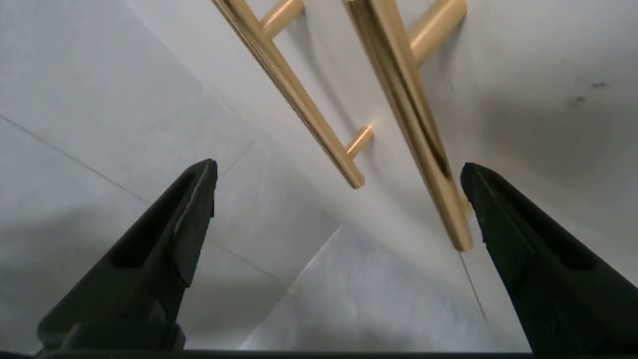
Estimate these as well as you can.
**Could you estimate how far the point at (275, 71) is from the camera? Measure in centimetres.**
14.2 centimetres

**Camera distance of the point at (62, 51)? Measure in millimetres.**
397 millimetres

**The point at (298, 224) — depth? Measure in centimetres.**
78.7 centimetres

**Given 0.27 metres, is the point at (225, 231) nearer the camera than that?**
no

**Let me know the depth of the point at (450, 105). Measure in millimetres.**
127 millimetres

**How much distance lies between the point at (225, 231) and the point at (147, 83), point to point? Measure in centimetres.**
32.2 centimetres

